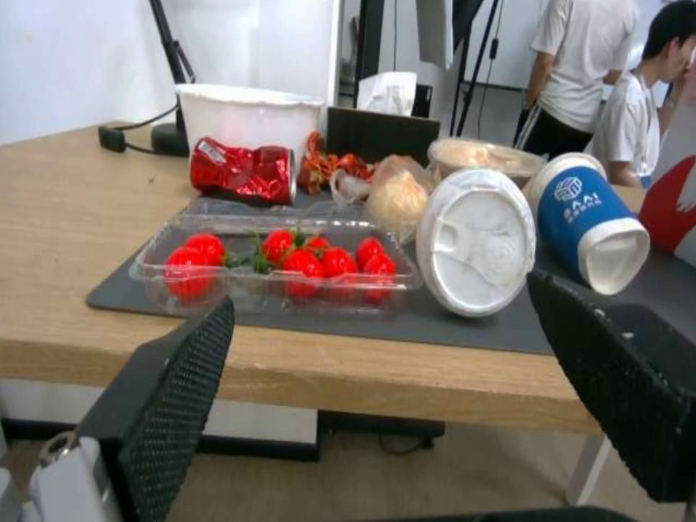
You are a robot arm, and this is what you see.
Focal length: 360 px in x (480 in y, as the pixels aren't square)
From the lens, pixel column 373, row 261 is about 276 millimeters away.
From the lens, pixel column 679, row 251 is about 438 millimeters away.
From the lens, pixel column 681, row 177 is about 437 millimeters away.
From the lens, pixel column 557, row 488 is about 1099 millimeters away.
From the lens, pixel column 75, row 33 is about 744 millimeters away.
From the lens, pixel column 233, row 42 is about 745 millimeters away.
